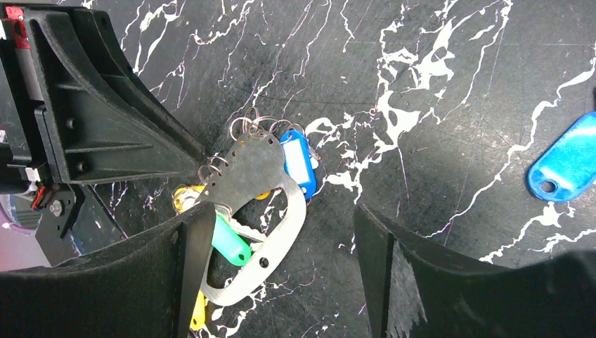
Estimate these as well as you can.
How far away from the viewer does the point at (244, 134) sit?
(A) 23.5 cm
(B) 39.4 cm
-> (A)
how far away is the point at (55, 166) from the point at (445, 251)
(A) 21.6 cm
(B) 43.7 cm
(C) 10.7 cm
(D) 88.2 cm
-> (A)
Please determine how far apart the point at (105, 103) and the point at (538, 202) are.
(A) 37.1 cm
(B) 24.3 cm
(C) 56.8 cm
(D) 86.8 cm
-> (B)
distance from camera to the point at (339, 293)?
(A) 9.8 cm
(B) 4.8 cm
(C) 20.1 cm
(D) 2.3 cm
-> (C)
